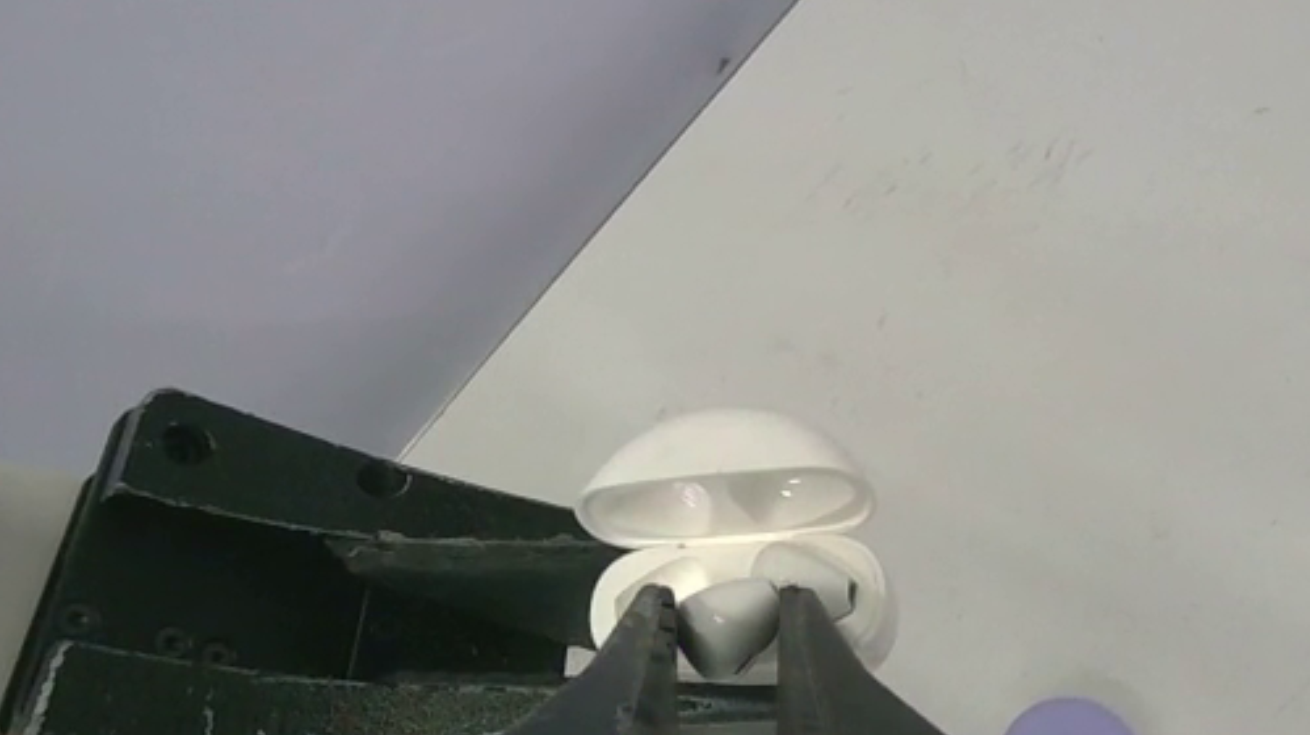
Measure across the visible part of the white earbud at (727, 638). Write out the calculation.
Actual span ≈ 1.4 cm
Endpoints: (727, 584), (727, 675)
Span in pixels = 675 - 584 = 91 px
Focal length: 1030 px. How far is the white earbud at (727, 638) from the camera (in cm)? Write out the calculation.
Depth = focal length × actual span / span in pixels = 1030 × 1.4 / 91 = 15.8 cm
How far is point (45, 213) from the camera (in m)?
0.538
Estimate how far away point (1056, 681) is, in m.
0.384
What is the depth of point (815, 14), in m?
0.689
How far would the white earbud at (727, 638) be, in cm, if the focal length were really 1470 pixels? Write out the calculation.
Depth = focal length × actual span / span in pixels = 1470 × 1.4 / 91 = 22.6 cm
